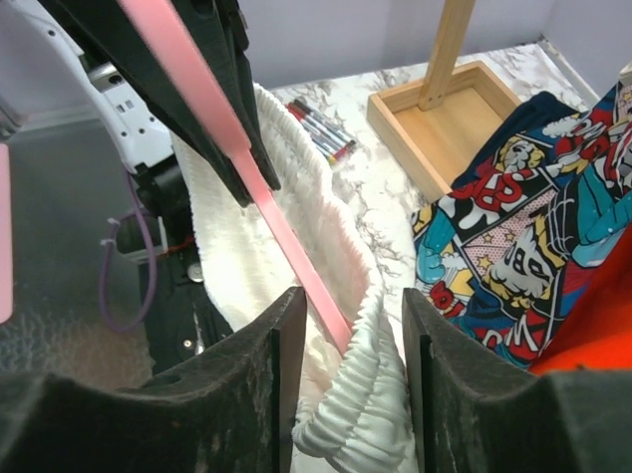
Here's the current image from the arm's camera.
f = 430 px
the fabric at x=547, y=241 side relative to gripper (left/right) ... Right
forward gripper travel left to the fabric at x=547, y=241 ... 14.1cm
